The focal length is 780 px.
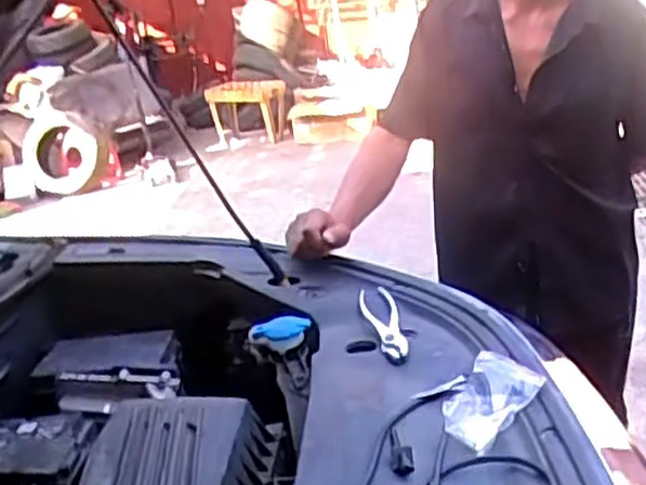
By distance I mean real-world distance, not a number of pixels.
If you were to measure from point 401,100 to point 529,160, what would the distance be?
25.6 centimetres

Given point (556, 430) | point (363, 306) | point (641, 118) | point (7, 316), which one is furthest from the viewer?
point (641, 118)

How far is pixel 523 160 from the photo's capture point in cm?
136.0

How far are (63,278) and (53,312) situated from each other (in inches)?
2.48

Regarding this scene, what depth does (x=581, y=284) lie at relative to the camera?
56.24 inches

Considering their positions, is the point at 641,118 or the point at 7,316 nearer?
the point at 7,316

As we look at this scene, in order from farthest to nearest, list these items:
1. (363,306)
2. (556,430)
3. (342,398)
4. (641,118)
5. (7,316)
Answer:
(641,118) → (7,316) → (363,306) → (342,398) → (556,430)

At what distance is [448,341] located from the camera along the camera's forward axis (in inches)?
39.30

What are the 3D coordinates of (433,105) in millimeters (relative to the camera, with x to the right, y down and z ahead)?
(202, -251, 1406)

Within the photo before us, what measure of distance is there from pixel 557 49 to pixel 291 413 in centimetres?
72.2

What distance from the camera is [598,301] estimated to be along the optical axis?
4.682 ft

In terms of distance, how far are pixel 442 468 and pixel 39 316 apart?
2.528ft

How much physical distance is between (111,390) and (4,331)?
0.21m

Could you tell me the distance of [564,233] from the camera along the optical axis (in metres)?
1.40

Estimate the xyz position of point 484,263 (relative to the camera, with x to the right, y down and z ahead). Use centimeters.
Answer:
(31.1, 4.1, 148.2)

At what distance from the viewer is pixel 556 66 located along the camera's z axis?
1273 mm

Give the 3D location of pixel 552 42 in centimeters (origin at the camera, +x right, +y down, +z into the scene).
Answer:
(38.5, -33.5, 126.9)

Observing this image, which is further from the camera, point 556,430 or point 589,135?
point 589,135

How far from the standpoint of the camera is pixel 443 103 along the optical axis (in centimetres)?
140.6

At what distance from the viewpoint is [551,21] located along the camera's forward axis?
1.26m

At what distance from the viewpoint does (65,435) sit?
3.360ft

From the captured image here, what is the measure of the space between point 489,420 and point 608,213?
0.73 m
